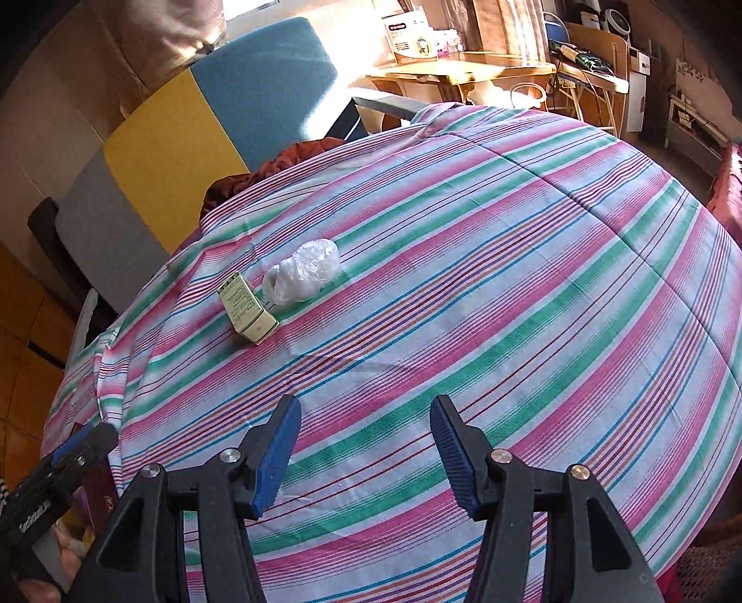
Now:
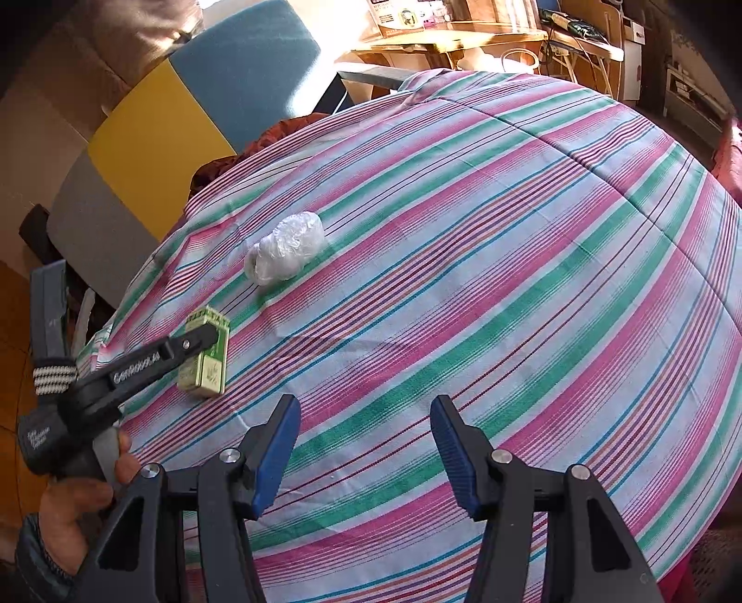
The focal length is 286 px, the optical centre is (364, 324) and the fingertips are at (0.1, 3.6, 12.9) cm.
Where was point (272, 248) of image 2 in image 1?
[292, 271]
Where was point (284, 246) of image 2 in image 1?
[303, 271]
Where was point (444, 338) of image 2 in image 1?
[448, 363]
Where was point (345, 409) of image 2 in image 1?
[355, 423]
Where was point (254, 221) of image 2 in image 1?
[270, 242]
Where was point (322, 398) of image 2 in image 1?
[333, 413]
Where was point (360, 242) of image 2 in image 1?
[373, 271]
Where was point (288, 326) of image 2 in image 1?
[303, 345]
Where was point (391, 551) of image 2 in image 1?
[392, 554]
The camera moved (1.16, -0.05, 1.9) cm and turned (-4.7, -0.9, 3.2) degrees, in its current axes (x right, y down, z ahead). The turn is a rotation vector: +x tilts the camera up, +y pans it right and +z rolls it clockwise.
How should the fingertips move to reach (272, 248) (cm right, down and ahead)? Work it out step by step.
Same point in image 1: (292, 271)
Lens distortion: too large to triangulate
Estimated depth ≈ 21.1 cm
Right of the camera ≈ -7.3 cm
Down from the camera ≈ -6.0 cm
From the fingertips = (right, down, depth) - fingertips = (-7.3, -6.0, 21.1) - (0.1, 3.6, 12.9) = (-7.4, -9.6, 8.2) cm
Would the fingertips close on that exact spot? no
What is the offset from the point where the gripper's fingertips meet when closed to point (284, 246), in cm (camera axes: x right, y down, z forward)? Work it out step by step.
Same point in image 1: (303, 271)
Lens distortion: too large to triangulate
Estimated depth ≈ 21.1 cm
Right of the camera ≈ -6.3 cm
Down from the camera ≈ -6.0 cm
From the fingertips = (right, down, depth) - fingertips = (-6.3, -6.0, 21.1) - (0.1, 3.6, 12.9) = (-6.4, -9.6, 8.2) cm
Would the fingertips close on that exact spot? no
